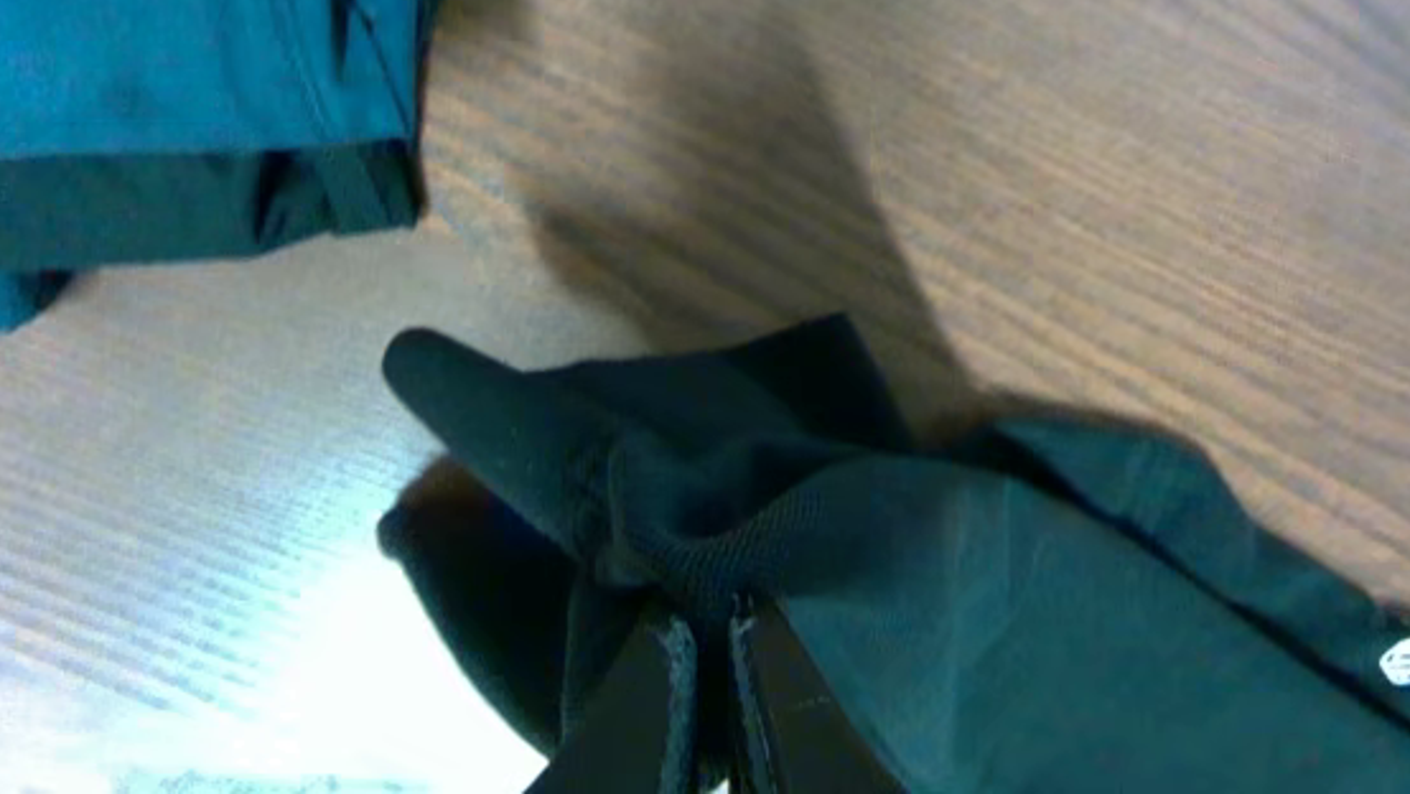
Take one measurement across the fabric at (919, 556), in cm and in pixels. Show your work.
True span ≈ 36.3 cm
Edge pixels: (387, 548), (1316, 562)
Span in pixels = √((1316 - 387)² + (562 - 548)²) = 929 px
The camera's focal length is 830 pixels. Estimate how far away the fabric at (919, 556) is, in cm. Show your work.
Depth = focal length · true span / span in pixels = 830 · 36.3 / 929 = 32.4 cm
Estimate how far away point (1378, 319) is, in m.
0.35
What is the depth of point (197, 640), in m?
0.27
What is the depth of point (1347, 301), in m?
0.35
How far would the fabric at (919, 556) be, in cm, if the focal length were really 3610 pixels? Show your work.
Depth = focal length · true span / span in pixels = 3610 · 36.3 / 929 = 141.1 cm
